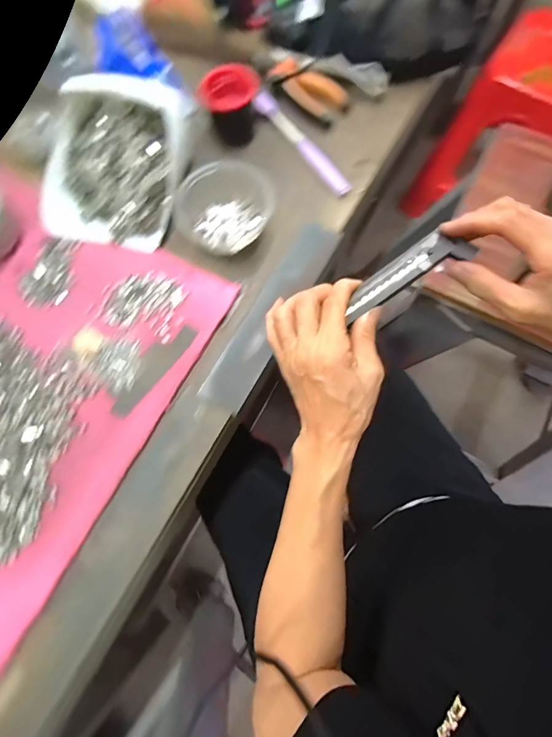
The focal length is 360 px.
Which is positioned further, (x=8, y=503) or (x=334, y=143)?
(x=334, y=143)

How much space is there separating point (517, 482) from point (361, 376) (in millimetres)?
690

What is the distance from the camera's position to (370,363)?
0.28 meters

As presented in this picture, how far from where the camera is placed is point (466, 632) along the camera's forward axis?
8.08 inches

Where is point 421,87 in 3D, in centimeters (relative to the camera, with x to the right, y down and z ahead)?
(20.1, -38.7, 49.3)

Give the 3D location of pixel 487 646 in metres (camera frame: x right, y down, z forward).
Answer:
(0.113, 0.148, 0.190)

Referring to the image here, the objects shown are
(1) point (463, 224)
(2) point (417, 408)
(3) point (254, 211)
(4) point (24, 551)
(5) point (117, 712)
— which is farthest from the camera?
(5) point (117, 712)

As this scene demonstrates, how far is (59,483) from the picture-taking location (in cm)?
36.1

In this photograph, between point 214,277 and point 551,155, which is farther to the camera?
point 551,155

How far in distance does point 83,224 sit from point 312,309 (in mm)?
334

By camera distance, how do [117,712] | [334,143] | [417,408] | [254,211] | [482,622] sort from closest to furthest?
[482,622], [254,211], [334,143], [417,408], [117,712]

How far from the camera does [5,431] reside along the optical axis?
36.6 centimetres

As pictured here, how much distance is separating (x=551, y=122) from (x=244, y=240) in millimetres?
962

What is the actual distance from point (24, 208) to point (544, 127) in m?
1.16

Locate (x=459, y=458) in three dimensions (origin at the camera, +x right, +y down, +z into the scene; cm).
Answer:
(27.1, 13.3, 52.7)

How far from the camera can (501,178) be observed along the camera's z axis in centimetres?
49.3

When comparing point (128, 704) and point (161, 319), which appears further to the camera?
point (128, 704)

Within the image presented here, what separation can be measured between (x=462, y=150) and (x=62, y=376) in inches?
47.86

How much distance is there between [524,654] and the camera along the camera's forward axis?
17.7 cm

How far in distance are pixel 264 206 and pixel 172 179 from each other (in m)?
0.11

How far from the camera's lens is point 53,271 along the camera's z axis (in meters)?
0.42

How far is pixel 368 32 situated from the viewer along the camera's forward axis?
0.49m

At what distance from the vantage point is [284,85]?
479mm
